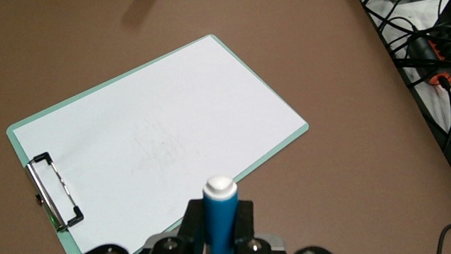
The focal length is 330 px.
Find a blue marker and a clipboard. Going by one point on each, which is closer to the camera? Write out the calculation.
Blue marker: pixel (220, 189), depth ≈ 14.7 cm
Clipboard: pixel (134, 146), depth ≈ 40.0 cm
Compare the depths: 14.7 < 40.0
Closer to the camera: blue marker
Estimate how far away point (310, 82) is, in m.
0.50
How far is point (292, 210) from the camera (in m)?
0.38
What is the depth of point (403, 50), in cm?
57.6
